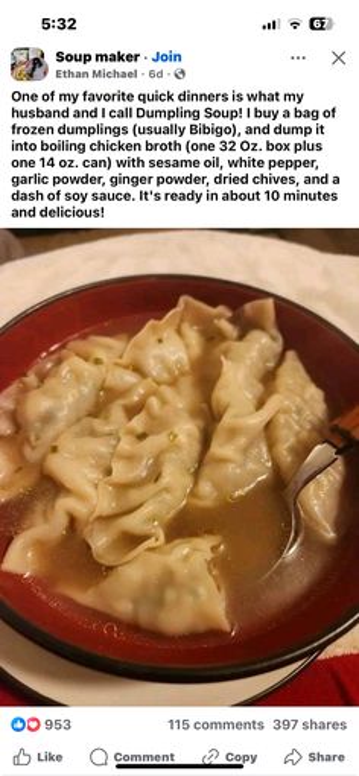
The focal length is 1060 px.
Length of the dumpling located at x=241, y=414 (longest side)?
~0.082 metres
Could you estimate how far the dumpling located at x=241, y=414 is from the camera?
~0.422 metres
